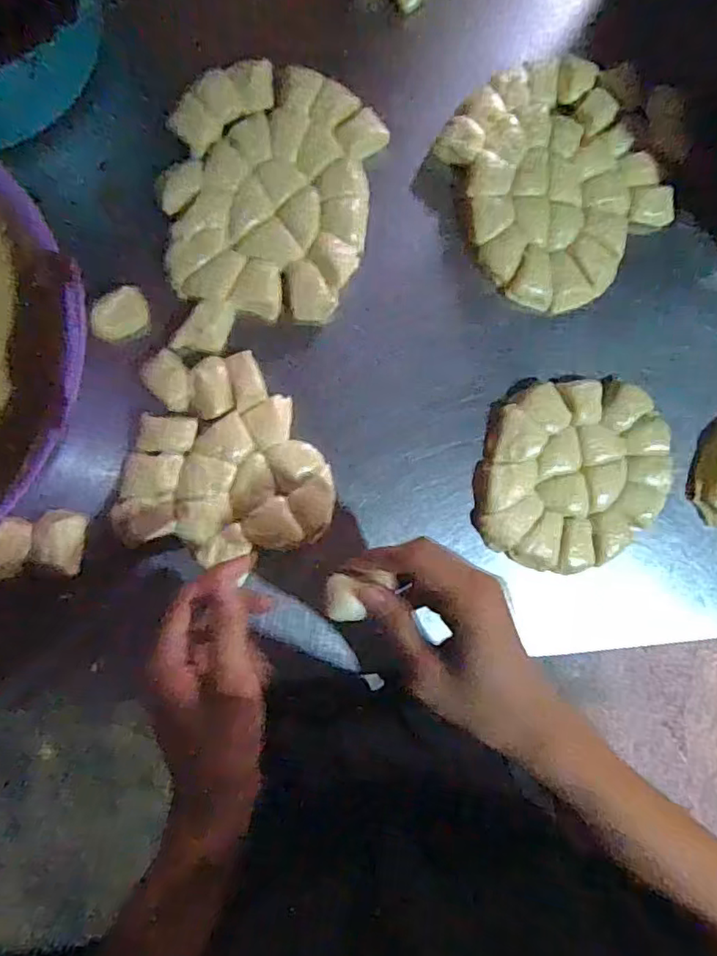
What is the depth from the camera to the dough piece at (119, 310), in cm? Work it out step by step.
Opposite edges: (89, 314), (150, 314)
Physical span across the view: about 4.6 cm
Span in the image = 150 - 89 = 61 px
Focal length: about 590 px
Distance = focal length * physical span / span in the image = 590 * 4.6 / 61 = 44.5 cm
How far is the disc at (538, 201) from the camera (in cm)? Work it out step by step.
Opposite edges: (486, 84), (608, 288)
Physical span across the view: about 20.3 cm
Span in the image = sqrt((608 - 486)^2 + (288 - 84)^2) = 238 px
Distance = focal length * physical span / span in the image = 590 * 20.3 / 238 = 50.3 cm
